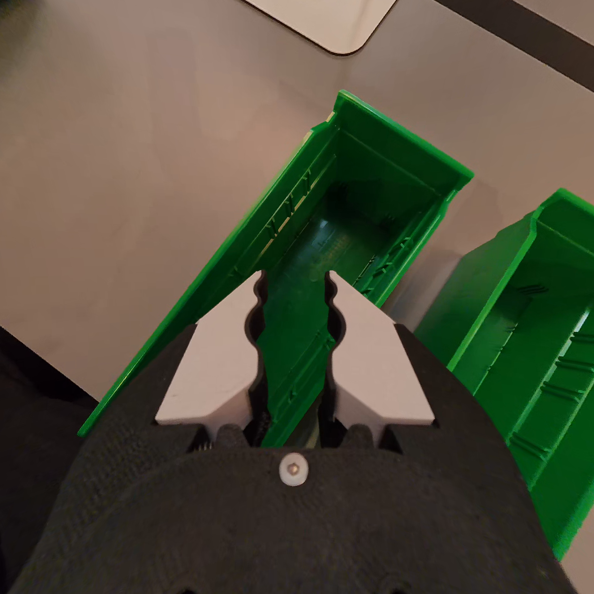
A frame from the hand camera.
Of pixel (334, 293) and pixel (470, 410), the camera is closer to pixel (470, 410).
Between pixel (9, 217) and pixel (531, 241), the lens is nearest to pixel (531, 241).
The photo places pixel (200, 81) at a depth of 28.4 centimetres.
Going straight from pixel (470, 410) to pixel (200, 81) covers 38.4 centimetres.
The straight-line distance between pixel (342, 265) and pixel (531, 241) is 14.1 centimetres.
